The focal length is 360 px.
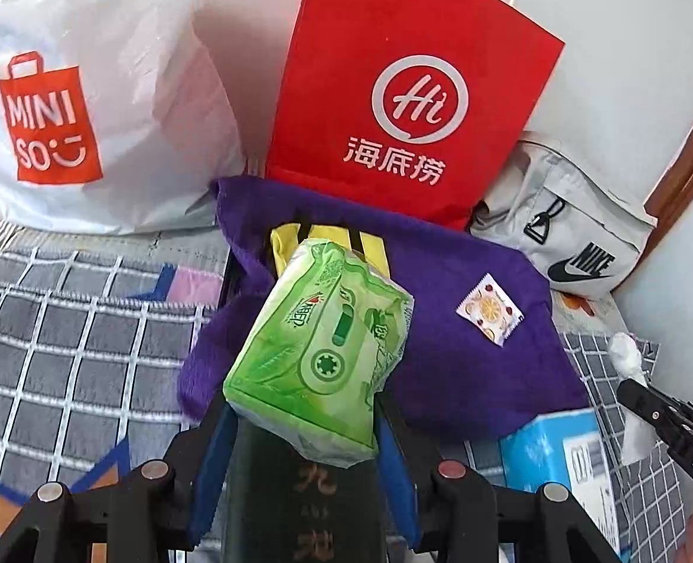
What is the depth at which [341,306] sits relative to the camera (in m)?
0.123

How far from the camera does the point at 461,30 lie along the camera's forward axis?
0.229 m

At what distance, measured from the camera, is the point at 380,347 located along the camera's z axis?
0.125m

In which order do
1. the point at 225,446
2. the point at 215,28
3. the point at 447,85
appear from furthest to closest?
the point at 215,28 > the point at 447,85 > the point at 225,446

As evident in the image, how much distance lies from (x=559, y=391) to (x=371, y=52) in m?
0.341

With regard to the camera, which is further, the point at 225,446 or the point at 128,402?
the point at 128,402

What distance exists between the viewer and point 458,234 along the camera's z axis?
15.00 inches

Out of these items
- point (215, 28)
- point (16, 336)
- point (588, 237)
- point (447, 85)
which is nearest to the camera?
point (16, 336)

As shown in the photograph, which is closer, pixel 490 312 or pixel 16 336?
pixel 16 336

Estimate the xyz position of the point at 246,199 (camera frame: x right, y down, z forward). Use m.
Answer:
(-0.083, -0.070, 0.294)

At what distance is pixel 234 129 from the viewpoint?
0.939 feet

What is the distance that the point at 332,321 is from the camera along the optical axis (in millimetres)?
118

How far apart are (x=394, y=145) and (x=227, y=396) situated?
0.912ft

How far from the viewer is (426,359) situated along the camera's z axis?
297 millimetres

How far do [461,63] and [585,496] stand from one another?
1.152 ft

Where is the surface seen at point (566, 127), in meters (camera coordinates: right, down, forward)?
(0.330, -0.229, 0.431)

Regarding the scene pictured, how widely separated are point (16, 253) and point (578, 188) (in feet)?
1.926

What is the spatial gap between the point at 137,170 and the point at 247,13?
214 mm

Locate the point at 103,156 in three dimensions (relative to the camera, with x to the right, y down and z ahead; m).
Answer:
(-0.156, -0.086, 0.189)

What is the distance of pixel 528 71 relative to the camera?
0.839 ft

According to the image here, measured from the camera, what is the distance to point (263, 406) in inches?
3.68

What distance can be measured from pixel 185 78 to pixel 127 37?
0.056 meters

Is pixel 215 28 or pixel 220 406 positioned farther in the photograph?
pixel 215 28
